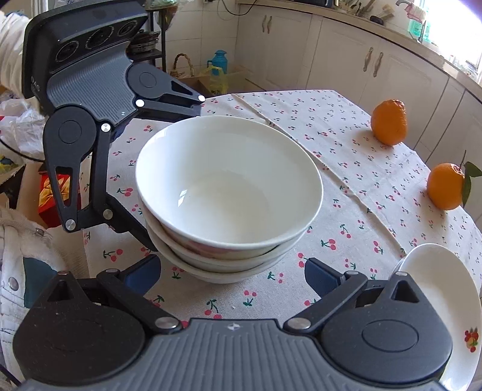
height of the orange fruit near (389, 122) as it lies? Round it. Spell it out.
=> eight centimetres
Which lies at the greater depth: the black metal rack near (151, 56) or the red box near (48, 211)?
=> the black metal rack
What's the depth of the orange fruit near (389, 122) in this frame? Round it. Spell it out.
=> thirty-two centimetres
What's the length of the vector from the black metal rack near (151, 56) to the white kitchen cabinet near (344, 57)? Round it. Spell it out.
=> one hundred twelve centimetres
